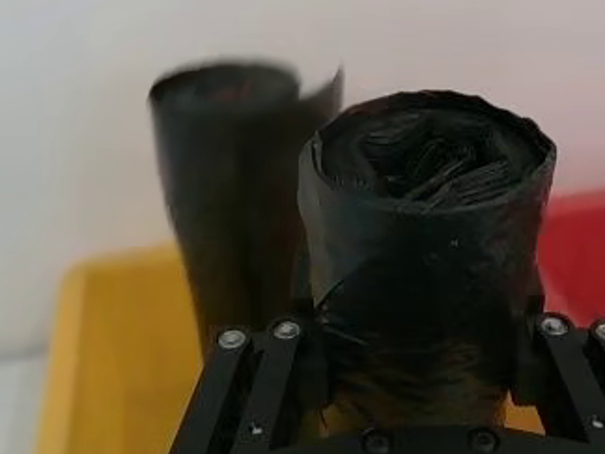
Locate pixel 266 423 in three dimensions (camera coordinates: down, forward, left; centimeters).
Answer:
(3.4, 13.1, 0.6)

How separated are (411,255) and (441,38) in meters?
0.224

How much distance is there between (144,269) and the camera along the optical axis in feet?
1.116

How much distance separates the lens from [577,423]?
0.419 ft

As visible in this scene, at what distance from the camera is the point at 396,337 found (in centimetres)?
14.2

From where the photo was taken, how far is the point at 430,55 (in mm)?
334

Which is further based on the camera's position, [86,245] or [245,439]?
[86,245]

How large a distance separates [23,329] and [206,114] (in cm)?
21.2

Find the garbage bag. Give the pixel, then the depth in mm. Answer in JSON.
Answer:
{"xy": [426, 225], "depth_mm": 127}

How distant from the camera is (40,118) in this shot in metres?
0.316

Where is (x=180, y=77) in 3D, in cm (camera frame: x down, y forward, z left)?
(-4.8, 24.2, 3.9)

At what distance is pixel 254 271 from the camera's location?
0.240 meters

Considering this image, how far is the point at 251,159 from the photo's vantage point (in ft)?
0.719

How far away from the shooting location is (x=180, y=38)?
1.015 feet

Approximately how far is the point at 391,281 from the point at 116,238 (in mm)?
243

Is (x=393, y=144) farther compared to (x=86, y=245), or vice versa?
(x=86, y=245)

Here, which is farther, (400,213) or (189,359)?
(189,359)

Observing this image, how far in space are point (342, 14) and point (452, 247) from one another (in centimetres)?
21.0
